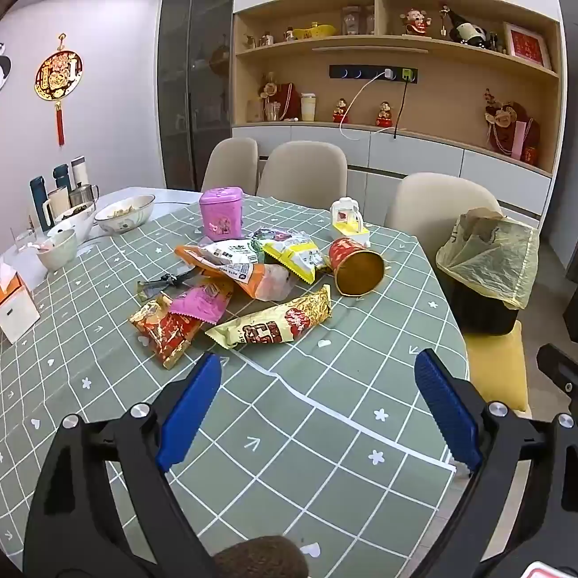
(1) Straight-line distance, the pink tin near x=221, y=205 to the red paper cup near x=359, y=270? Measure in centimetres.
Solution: 27.9 centimeters
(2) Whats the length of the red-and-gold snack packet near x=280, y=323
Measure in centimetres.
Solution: 13.8 centimeters
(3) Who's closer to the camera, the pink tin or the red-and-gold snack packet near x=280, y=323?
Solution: the red-and-gold snack packet
